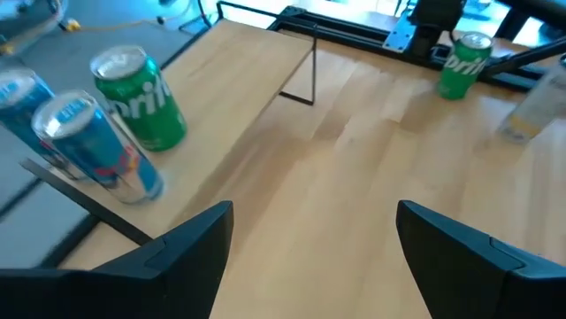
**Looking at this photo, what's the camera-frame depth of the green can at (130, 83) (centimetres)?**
Approx. 29.5 cm

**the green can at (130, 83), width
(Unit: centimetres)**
Approx. 6.0 cm

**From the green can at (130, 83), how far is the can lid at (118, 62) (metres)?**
Approx. 0.030 m

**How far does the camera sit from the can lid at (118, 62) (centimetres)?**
Approx. 30.1 cm

